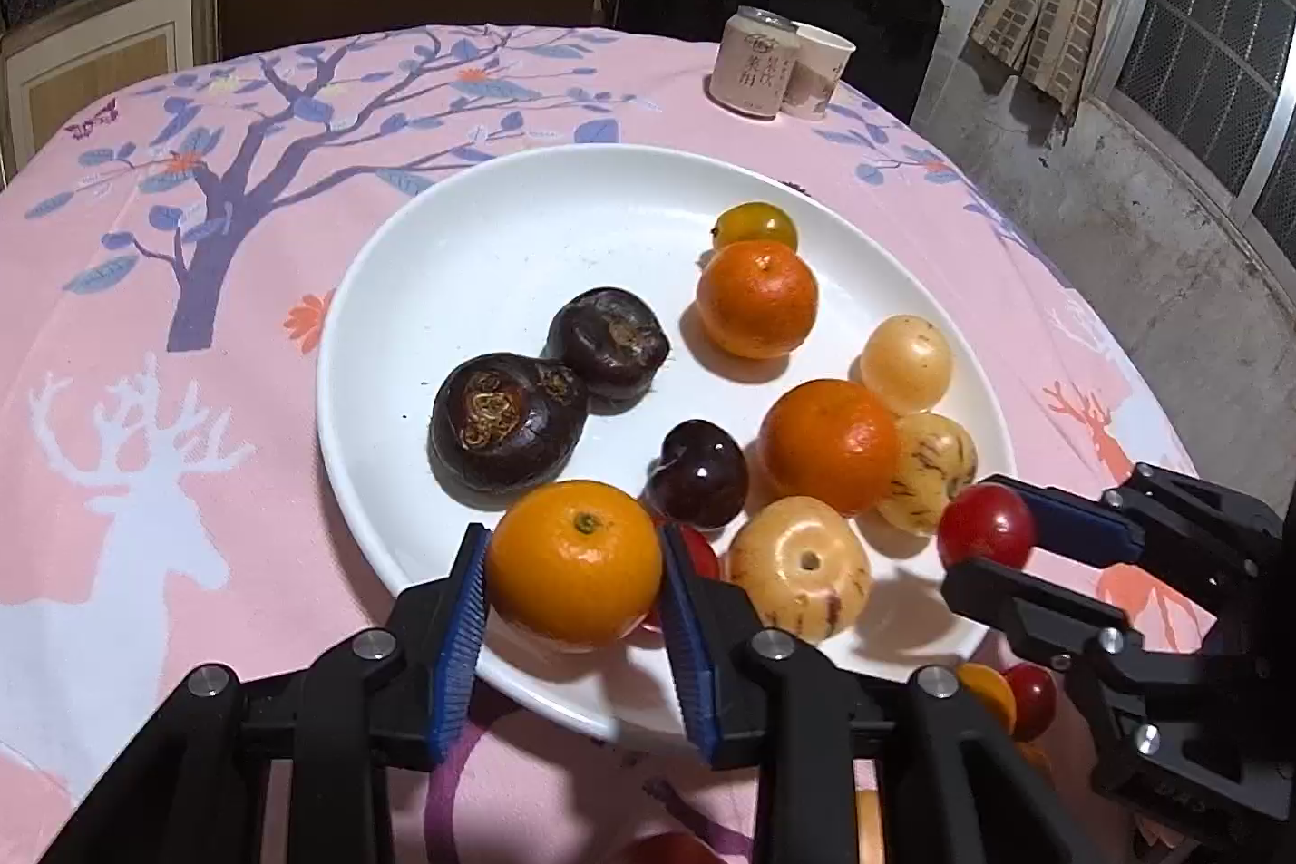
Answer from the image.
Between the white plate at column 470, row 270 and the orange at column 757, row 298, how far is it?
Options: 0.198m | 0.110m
0.110m
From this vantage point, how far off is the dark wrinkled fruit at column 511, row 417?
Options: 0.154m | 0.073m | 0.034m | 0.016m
0.154m
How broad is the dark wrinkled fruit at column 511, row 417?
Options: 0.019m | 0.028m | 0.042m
0.042m
